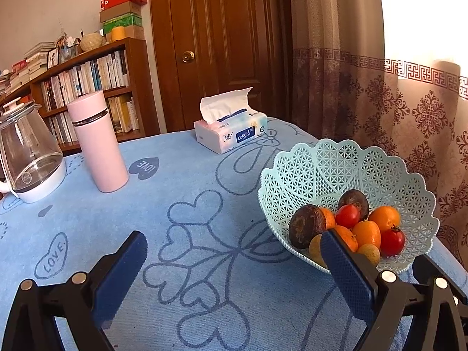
Treating the picture as a map oriented with south at the top, which is further south: the brownish round fruit seen at (307, 224) or the pale pink cylindrical flask?
Answer:
the pale pink cylindrical flask
Would turning the camera right reduce the error in centring the pale pink cylindrical flask?
Answer:
no
A horizontal scan of the image sees the brownish round fruit seen at (307, 224) before the tissue pack. At which edge, right or left, does the scan finish?
Answer:
left
If this photo were rotated a quarter turn clockwise, would the pale pink cylindrical flask end up above or below the brownish round fruit seen at (307, 224)?
Answer:
above
Which way should I slide the crop box to centre the basket seen at (316, 174), right or left?
Answer:
right
In a re-render with exponential distance fog, which would show weaker contrast, the tissue pack or the brownish round fruit seen at (307, 224)?
Answer:
the tissue pack
